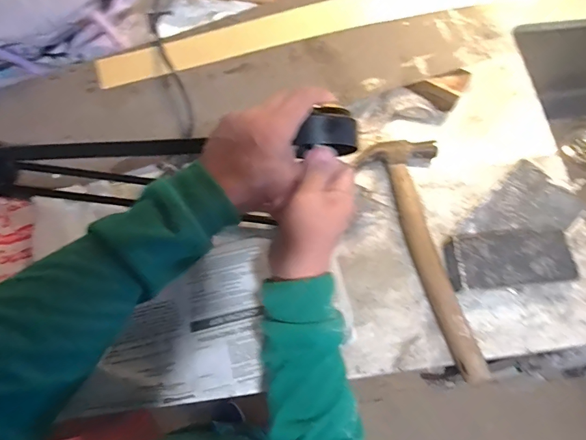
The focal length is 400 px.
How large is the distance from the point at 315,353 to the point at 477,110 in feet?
1.370

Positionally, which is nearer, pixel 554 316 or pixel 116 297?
pixel 116 297

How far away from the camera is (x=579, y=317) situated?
423 mm

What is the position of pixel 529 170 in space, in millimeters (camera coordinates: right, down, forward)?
(298, -63, 485)

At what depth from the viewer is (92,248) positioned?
296mm

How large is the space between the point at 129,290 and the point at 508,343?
388 mm

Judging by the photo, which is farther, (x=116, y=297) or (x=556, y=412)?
(x=556, y=412)

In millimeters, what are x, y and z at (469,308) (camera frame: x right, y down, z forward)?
(198, 99, 435)

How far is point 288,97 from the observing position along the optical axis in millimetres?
317

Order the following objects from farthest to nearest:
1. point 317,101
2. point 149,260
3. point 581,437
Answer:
point 581,437
point 317,101
point 149,260

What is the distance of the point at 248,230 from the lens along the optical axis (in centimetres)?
47.0

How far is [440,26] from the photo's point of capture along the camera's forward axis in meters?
0.510

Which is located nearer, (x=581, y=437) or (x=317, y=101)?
(x=317, y=101)

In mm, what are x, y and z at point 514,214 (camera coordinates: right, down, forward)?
(270, -7, 470)

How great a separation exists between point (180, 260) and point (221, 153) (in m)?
0.090

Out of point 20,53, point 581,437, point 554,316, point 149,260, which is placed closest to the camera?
point 149,260

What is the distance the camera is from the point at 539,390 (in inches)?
49.02

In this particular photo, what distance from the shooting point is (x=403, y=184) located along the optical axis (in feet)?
1.562

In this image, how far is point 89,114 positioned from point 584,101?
0.877 metres

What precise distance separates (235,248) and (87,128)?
23.9cm

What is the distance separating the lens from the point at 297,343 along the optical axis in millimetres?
306

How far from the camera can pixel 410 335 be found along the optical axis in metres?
0.430

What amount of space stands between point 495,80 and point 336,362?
0.462 meters
